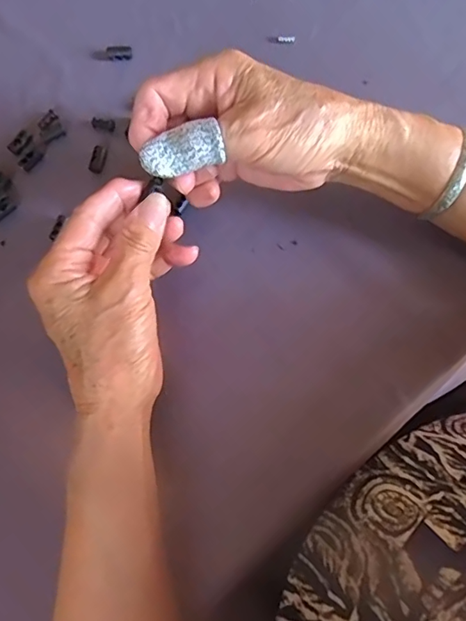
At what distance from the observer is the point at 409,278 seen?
1.054 ft

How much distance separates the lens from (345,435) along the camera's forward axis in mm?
301

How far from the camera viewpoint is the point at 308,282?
0.33 meters

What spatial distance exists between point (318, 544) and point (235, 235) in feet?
0.70

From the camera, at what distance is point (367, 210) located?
1.080 ft

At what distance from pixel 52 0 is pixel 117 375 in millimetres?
333

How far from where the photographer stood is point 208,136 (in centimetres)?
25.0

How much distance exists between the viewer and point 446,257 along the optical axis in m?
0.32

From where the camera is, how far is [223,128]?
250mm

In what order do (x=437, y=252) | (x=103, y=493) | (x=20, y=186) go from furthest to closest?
(x=20, y=186)
(x=437, y=252)
(x=103, y=493)

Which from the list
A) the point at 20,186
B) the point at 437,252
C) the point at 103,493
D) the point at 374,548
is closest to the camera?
the point at 103,493

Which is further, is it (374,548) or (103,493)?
(374,548)

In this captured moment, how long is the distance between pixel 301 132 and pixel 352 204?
0.09 meters

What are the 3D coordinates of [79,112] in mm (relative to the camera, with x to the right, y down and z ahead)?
(-116, -149, 366)

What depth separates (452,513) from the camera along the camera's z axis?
275 millimetres

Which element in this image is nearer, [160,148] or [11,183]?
[160,148]

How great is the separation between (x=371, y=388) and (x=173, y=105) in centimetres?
20.5

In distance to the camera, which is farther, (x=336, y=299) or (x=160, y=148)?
(x=336, y=299)

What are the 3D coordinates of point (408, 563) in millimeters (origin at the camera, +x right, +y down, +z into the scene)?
(98, 140, 270)

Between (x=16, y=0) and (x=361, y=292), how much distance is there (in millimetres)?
364

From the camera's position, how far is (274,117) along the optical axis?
0.823ft

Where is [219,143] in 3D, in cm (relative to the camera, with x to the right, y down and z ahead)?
(-0.7, -8.6, 25.1)

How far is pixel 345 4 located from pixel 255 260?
0.766ft
